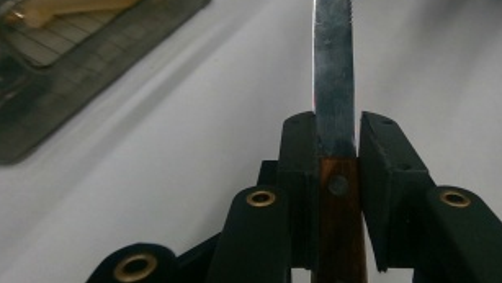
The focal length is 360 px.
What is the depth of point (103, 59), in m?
0.173
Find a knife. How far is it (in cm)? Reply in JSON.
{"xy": [337, 278], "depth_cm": 7.6}
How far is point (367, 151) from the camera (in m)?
0.087
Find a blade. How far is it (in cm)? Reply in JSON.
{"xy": [332, 56], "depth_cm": 10.6}
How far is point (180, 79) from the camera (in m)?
0.192
